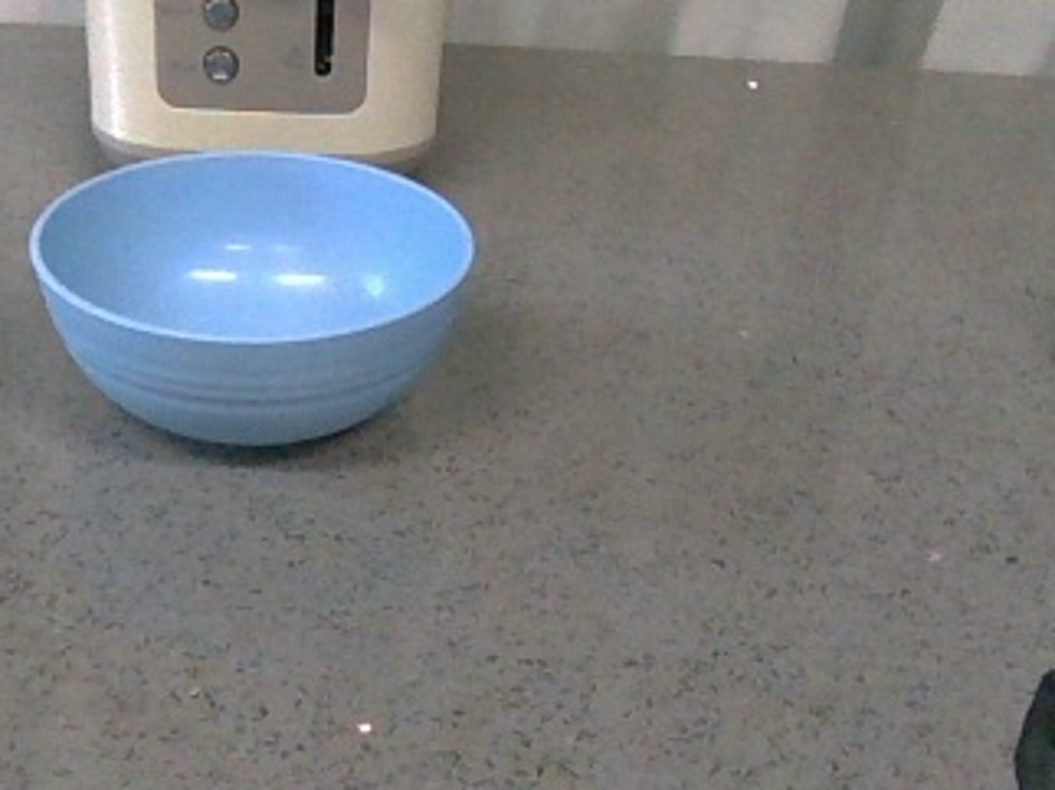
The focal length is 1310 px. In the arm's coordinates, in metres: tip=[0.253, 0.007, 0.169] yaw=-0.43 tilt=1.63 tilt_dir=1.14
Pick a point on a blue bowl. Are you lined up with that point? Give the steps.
Blue bowl: at (250, 293)
Going straight down, the gripper lands: below the picture
Error right in the picture ≈ -0.036 m
Error up in the picture ≈ 0.367 m
Picture right, in the arm's axes = (cos(yaw), sin(yaw)) = (cos(-0.43), sin(-0.43)) = (0.909, -0.417)
Picture up, in the arm's axes = (-sin(yaw), cos(yaw)) = (0.417, 0.909)
Move = error right · picture right + error up · picture up = -0.036 · (0.909, -0.417) + 0.367 · (0.417, 0.909) = (0.120, 0.349) m
Target = tip + move = (0.253, 0.007) + (0.120, 0.349) = (0.373, 0.356) m
Distance to move = √(0.120² + 0.349²) = 0.369 m
Lined up (within 0.02 m)? 0.369 ≥ 0.02, so no
